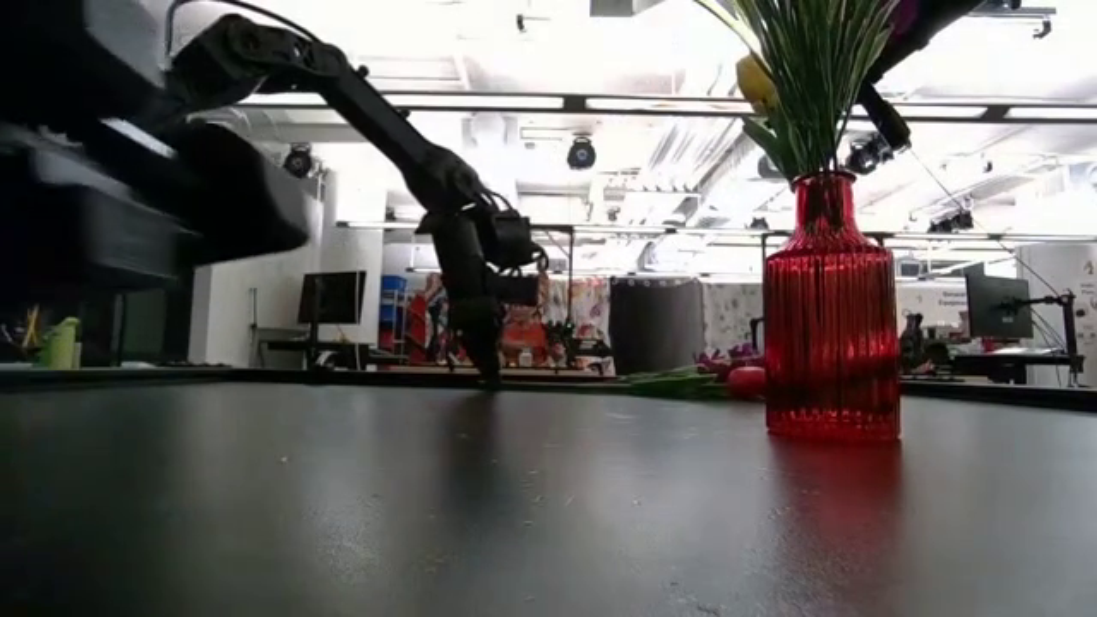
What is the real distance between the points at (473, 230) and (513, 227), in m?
0.07
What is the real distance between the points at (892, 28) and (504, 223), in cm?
44.8
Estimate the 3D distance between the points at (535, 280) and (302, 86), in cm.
32.8
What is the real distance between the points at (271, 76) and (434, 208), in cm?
21.8
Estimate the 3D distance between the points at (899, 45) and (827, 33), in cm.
6.2
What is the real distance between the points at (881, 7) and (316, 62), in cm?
53.3
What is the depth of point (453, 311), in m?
0.59
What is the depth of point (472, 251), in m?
0.67
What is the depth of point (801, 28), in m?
0.50
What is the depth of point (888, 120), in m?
0.53
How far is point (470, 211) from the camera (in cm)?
71.2
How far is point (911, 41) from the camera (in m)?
0.49
